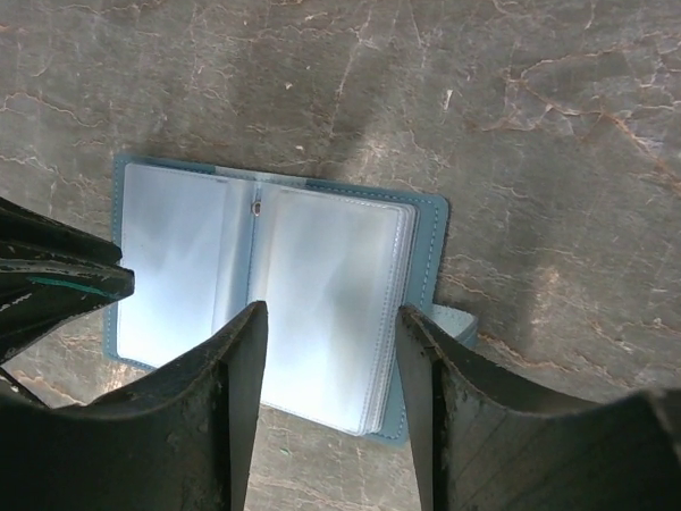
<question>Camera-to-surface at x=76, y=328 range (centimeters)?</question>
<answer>approx. 23.9 cm</answer>
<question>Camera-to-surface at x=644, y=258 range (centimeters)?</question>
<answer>approx. 15.1 cm</answer>
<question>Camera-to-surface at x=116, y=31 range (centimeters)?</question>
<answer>approx. 21.0 cm</answer>
